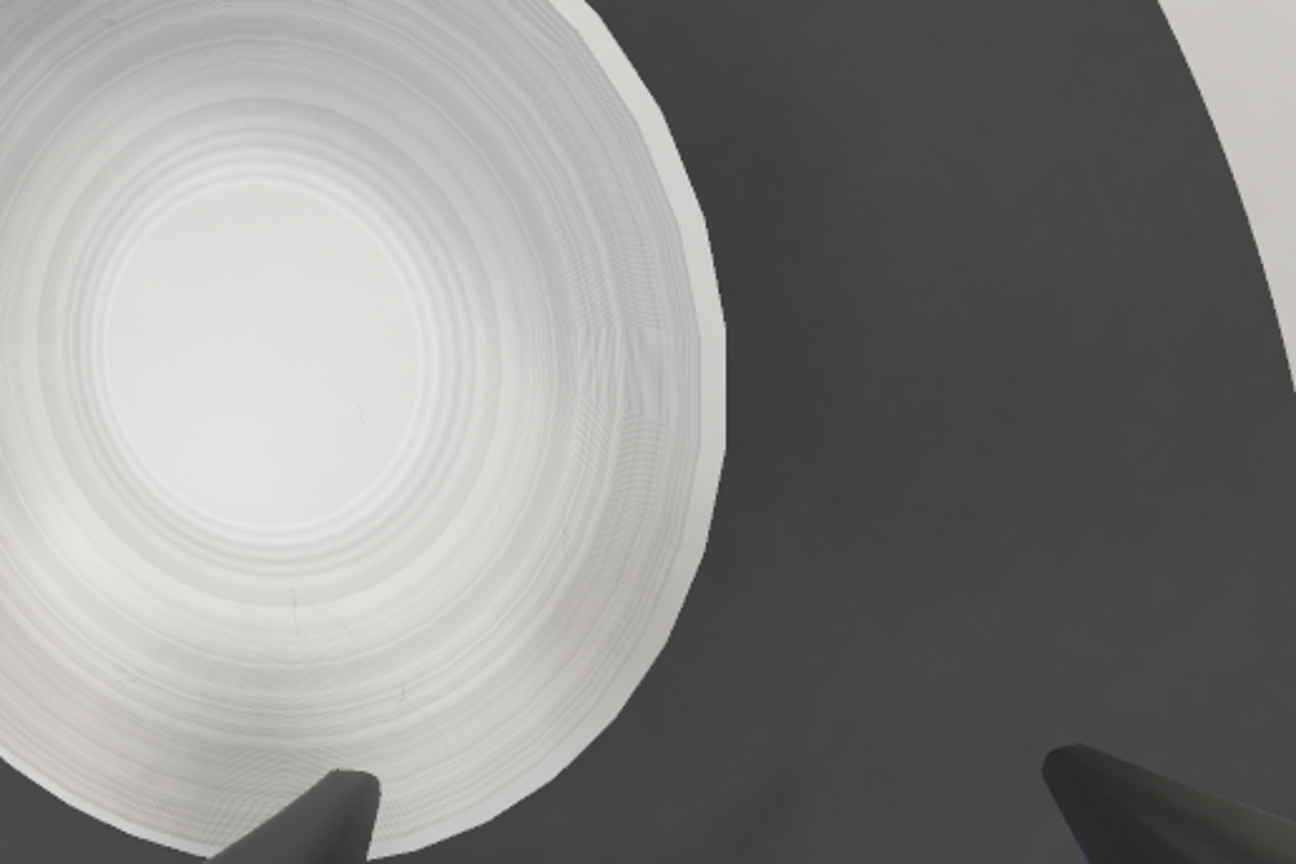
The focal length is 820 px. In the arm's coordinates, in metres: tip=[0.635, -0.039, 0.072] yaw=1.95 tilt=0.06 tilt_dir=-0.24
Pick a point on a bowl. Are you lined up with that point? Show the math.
Bowl: at (264, 347)
Going straight down, the gripper lands at: (692, 598)
Error right in the picture ≈ -0.077 m
Error up in the picture ≈ 0.046 m
Picture right, in the arm's axes = (cos(yaw), sin(yaw)) = (cos(1.95), sin(1.95)) = (-0.370, 0.929)
Picture up, in the arm's axes = (-sin(yaw), cos(yaw)) = (-0.929, -0.370)
Move = error right * picture right + error up * picture up = -0.077 * (-0.370, 0.929) + 0.046 * (-0.929, -0.370) = (-0.014, -0.089) m
Target = tip + move = (0.635, -0.039) + (-0.014, -0.089) = (0.621, -0.128) m
Distance to move = sqrt((-0.014)^2 + (-0.089)^2) = 0.090 m
Lined up (within 0.02 m)? 0.090 >= 0.02, so no
